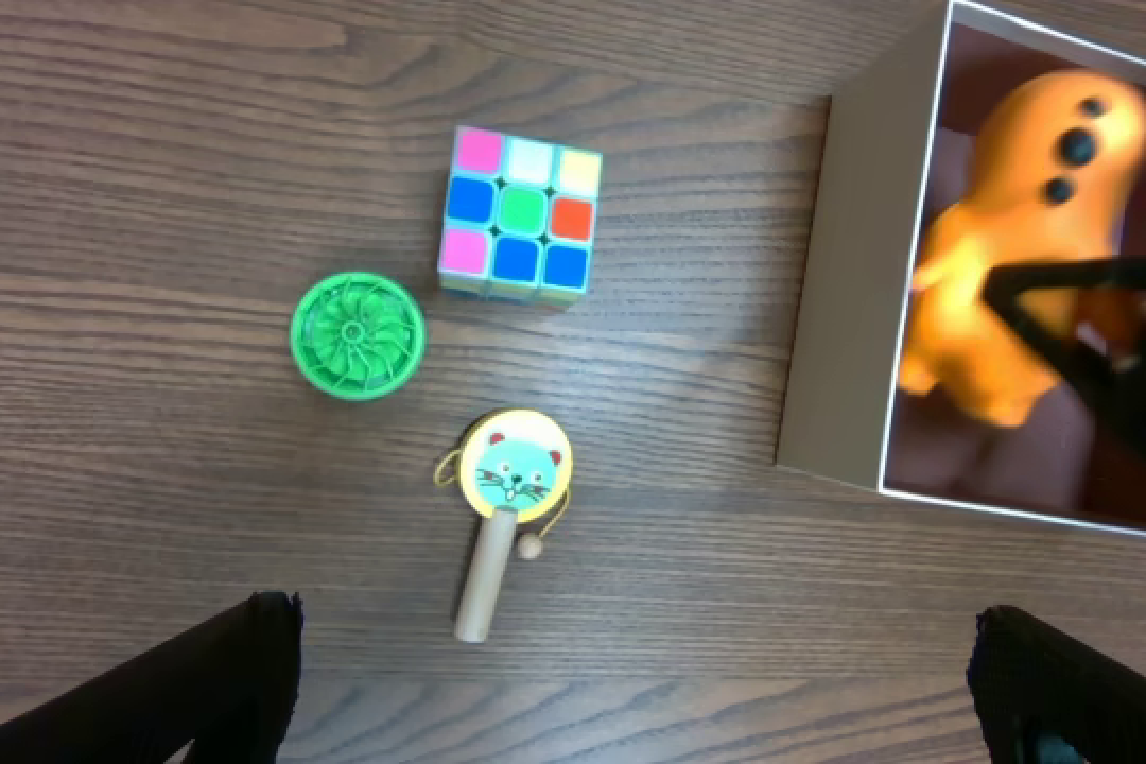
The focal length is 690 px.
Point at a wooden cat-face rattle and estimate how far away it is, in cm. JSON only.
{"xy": [516, 463], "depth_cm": 29.6}
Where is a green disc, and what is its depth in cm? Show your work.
Position in the image: (355, 317)
Edges: (291, 336), (423, 336)
Span in the image = 423 - 291 = 132 px
True span ≈ 5.0 cm
Distance = focal length × true span / span in the image = 690 × 5.0 / 132 = 26.1 cm
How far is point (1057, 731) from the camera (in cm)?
7.7
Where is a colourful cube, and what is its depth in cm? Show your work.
Position in the image: (521, 209)
Edges: (447, 208), (594, 228)
Span in the image = √((594 - 447)² + (228 - 208)²) = 148 px
True span ≈ 5.4 cm
Distance = focal length × true span / span in the image = 690 × 5.4 / 148 = 25.2 cm
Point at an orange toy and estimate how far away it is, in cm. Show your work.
Position in the image: (1064, 139)
Edges: (951, 395), (1098, 75)
Span in the image = √((1098 - 951)² + (395 - 75)²) = 352 px
True span ≈ 13.6 cm
Distance = focal length × true span / span in the image = 690 × 13.6 / 352 = 26.7 cm
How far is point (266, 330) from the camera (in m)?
0.29
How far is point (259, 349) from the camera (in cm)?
28.7
